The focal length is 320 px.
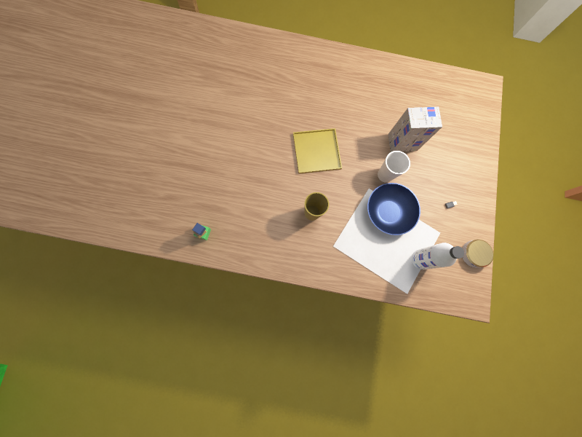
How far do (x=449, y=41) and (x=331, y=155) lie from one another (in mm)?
1600

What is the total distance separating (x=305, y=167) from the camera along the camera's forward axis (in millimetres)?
1042

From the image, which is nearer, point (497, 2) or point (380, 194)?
point (380, 194)

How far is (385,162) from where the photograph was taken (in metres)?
0.947

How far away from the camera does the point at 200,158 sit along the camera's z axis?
1.032 metres

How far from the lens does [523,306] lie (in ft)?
5.650

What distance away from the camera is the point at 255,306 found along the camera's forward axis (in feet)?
5.401

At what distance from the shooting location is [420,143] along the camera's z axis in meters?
1.019

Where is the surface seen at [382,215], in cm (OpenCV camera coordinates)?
(28.6, -0.8, 101.8)

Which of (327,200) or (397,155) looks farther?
(397,155)

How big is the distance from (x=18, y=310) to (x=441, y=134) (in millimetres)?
2033

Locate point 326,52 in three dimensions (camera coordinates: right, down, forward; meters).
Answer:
(0.124, -0.583, 1.140)

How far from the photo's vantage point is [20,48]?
1078 mm

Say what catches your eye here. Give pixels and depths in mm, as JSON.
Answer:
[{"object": "tray", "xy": [317, 151], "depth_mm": 1056}, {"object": "bottle", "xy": [436, 256], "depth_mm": 853}, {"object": "can", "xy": [477, 253], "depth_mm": 980}, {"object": "box", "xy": [415, 129], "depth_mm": 921}]

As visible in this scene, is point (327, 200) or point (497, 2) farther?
point (497, 2)

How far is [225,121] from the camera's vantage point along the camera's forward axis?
1.063 metres

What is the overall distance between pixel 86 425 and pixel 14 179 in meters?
1.190

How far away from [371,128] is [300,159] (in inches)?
10.50
